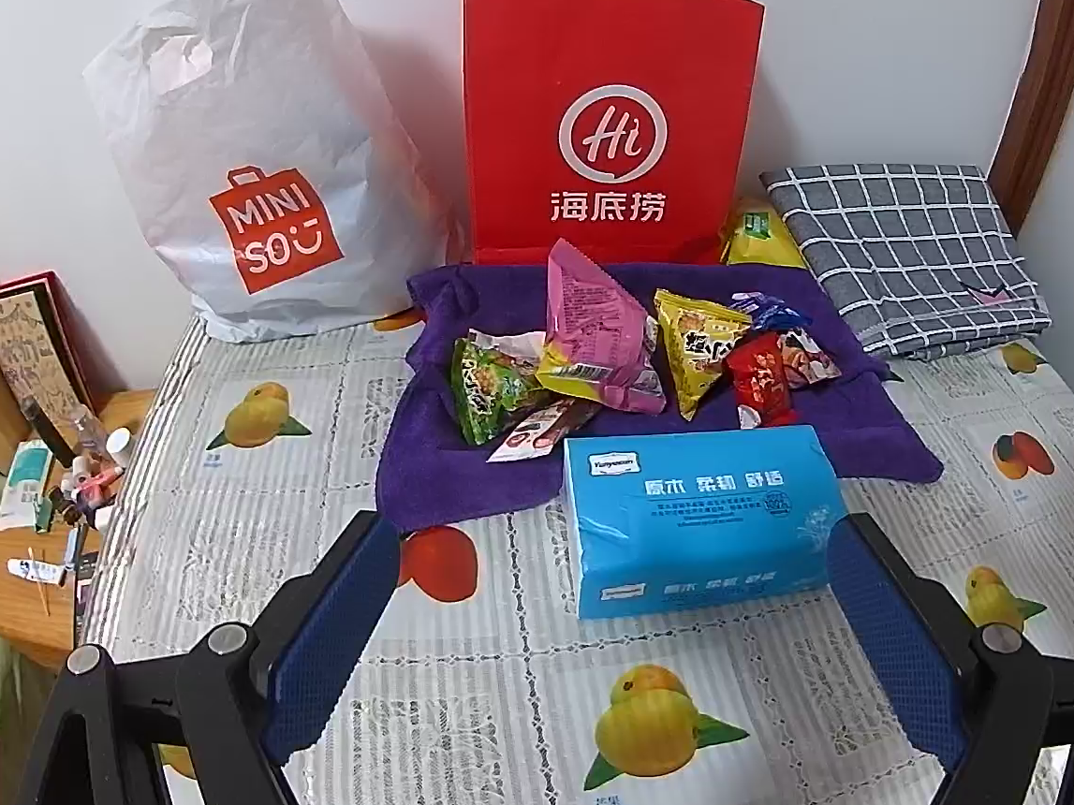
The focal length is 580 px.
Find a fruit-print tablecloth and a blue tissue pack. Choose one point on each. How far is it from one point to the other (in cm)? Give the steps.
Fruit-print tablecloth: at (475, 741), depth ~ 23.6 cm
Blue tissue pack: at (699, 521), depth ~ 28.4 cm
Gap across the image ~ 15.6 cm
Depth gap = 28.4 - 23.6 = 4.8 cm
Straight-line distance = sqrt(gap across the image**2 + depth gap**2) = sqrt(15.6**2 + 4.8**2) = 16.3 cm
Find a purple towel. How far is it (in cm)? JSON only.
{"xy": [437, 470], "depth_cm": 32.6}
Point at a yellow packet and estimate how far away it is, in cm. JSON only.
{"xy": [699, 348], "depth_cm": 39.0}
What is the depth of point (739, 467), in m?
0.312
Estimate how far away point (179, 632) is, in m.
0.244
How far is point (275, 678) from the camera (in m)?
0.060
